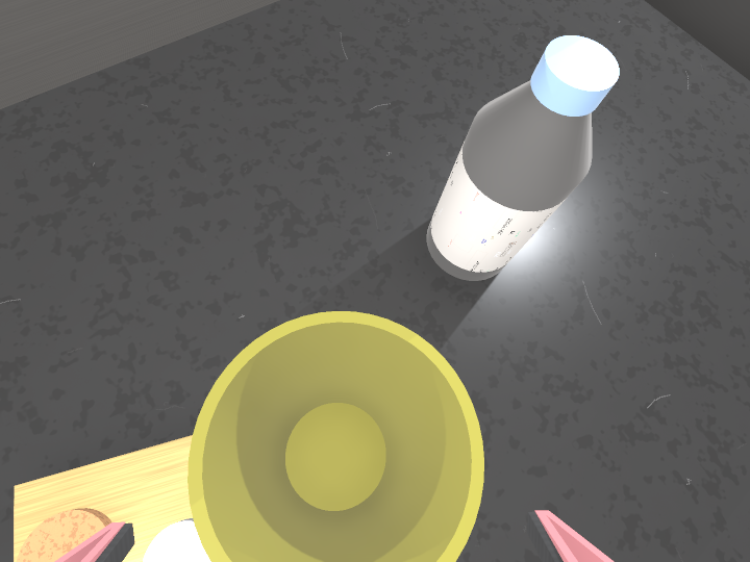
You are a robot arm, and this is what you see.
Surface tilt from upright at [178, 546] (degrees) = 90
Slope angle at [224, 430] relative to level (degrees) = 84
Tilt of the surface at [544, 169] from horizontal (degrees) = 60
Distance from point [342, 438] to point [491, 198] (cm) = 15.2
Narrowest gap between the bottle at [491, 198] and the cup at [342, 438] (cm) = 9.0
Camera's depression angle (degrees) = 67
